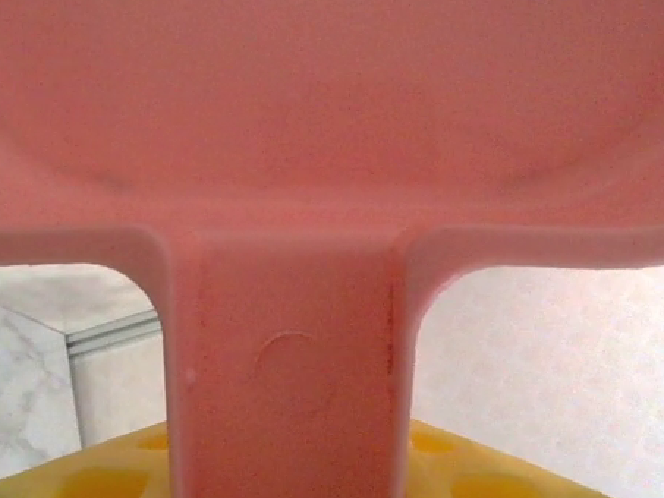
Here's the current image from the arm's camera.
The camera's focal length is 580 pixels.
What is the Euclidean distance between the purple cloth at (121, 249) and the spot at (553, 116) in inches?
I can't find the purple cloth in this picture.

How far from the camera would you say the spot at (569, 438) is in inches?
About 32.6 inches.

Where in the image do you see a pink dustpan, and how far from the camera (in inches)?
(292, 79), 3.5 inches

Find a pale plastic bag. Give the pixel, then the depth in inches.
This photo doesn't show any pale plastic bag.

